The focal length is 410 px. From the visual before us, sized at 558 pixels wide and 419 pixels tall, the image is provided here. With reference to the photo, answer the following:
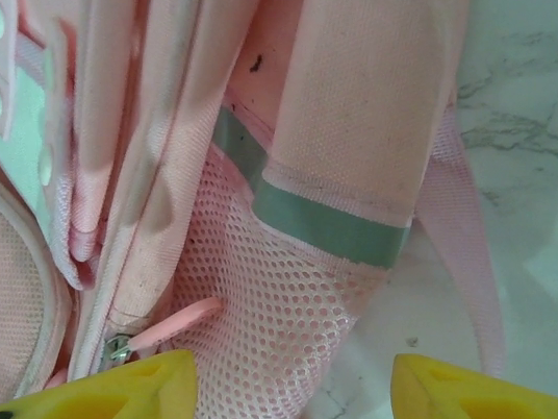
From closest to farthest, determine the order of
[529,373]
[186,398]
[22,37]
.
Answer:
[186,398] < [529,373] < [22,37]

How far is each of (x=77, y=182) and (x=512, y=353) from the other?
5.58 inches

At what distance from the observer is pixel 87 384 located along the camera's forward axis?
7.4 centimetres

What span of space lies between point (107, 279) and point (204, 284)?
0.093 feet

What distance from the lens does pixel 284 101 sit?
0.10 meters

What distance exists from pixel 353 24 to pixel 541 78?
0.254ft

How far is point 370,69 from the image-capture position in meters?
0.09

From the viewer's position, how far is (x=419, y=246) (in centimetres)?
14.0

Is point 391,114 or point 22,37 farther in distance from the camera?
point 22,37

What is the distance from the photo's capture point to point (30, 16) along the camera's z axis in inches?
5.94

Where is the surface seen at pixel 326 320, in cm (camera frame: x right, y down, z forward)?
(1.1, 2.6, 9.7)

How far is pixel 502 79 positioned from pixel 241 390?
0.412 ft

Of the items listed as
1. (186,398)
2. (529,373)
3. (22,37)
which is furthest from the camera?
(22,37)

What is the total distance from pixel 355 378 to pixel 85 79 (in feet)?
0.42

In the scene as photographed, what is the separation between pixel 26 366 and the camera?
0.509ft

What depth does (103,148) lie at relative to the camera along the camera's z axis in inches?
4.64

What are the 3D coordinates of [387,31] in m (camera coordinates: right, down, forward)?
(0.023, -0.038, 0.087)

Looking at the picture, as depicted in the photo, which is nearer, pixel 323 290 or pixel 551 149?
pixel 323 290

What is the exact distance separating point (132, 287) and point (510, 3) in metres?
0.15

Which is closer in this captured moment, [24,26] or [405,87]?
[405,87]

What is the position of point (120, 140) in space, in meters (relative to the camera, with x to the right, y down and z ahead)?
(-0.046, -0.020, 0.119)

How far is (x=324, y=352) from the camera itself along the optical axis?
0.328ft

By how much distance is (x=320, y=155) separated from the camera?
9.1cm
